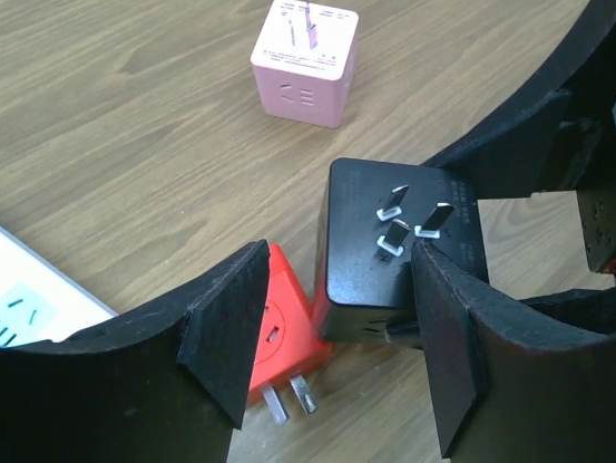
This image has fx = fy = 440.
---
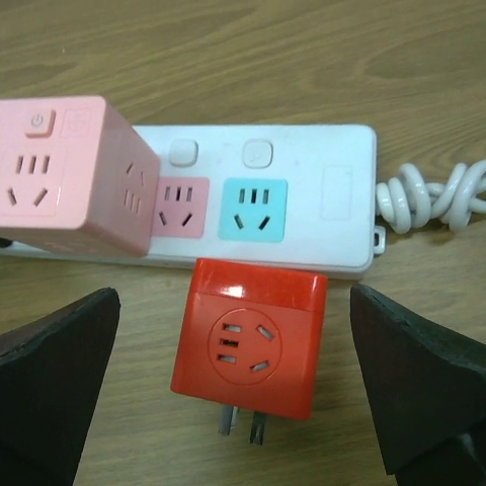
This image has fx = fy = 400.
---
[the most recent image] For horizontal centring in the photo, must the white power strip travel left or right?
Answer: Left
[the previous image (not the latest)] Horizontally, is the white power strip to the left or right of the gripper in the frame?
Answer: Left
